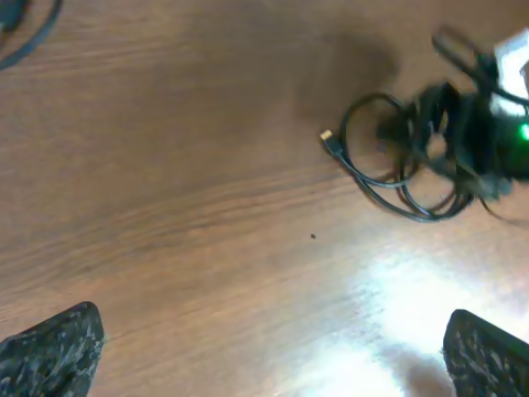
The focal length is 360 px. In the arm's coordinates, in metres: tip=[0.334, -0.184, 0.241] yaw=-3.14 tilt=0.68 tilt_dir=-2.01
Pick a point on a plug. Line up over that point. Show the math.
Plug: at (7, 15)
Spot straight below the gripper: (188, 273)
Error right in the image ≈ -0.162 m
Error up in the image ≈ 0.213 m
Image right, in the arm's axes = (cos(yaw), sin(yaw)) = (cos(-3.14), sin(-3.14)) = (-1.000, -0.002)
Image up, in the arm's axes = (-sin(yaw), cos(yaw)) = (0.002, -1.000)
Move = error right * image right + error up * image up = -0.162 * (-1.000, -0.002) + 0.213 * (0.002, -1.000) = (0.162, -0.213) m
Target = tip + move = (0.334, -0.184) + (0.162, -0.213) = (0.496, -0.397) m
Length of the move = sqrt(0.162^2 + (-0.213)^2) = 0.268 m
Lined up already (within 0.02 m)? 0.268 >= 0.02, so no
